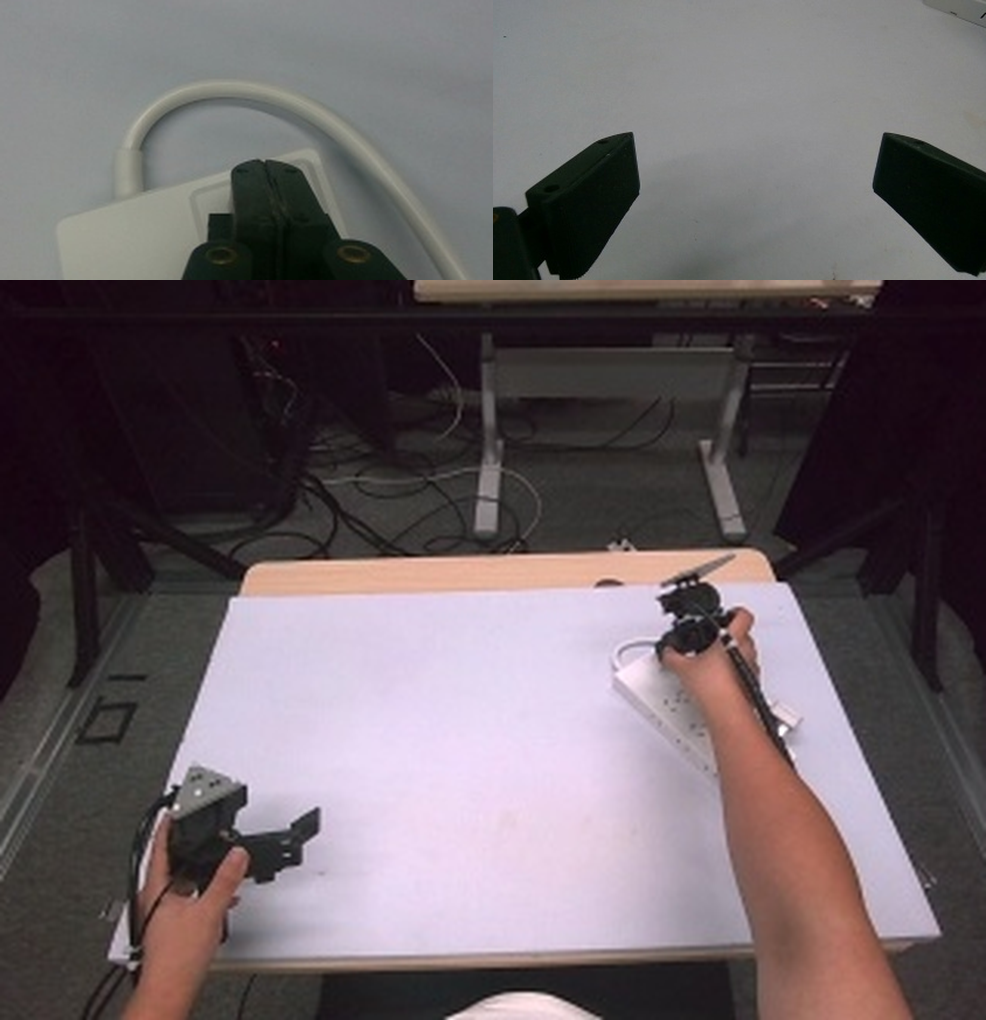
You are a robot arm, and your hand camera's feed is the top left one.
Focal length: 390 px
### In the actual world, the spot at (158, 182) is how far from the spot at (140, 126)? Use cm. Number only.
2.1

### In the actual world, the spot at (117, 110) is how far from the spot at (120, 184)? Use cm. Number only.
3.4

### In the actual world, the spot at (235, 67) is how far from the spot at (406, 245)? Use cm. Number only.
9.0

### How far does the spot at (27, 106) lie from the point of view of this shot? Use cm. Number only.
15.1

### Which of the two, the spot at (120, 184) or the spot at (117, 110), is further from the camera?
spot at (117, 110)

